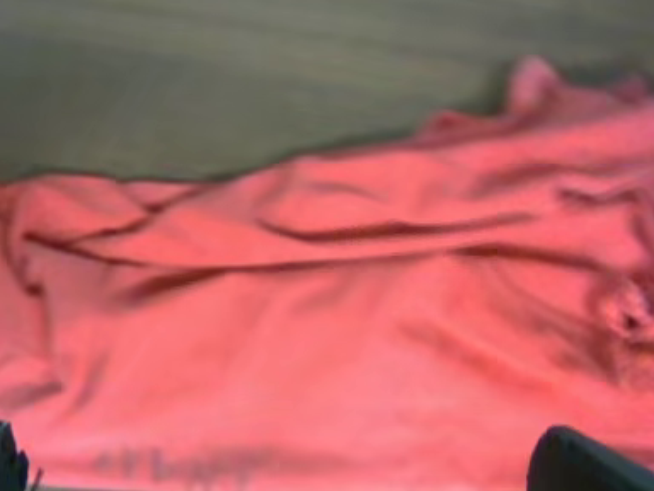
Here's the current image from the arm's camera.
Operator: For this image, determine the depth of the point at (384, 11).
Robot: ~46.8 cm.
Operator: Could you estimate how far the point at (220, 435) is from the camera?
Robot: ~35.1 cm.
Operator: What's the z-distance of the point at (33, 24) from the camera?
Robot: ~41.9 cm.
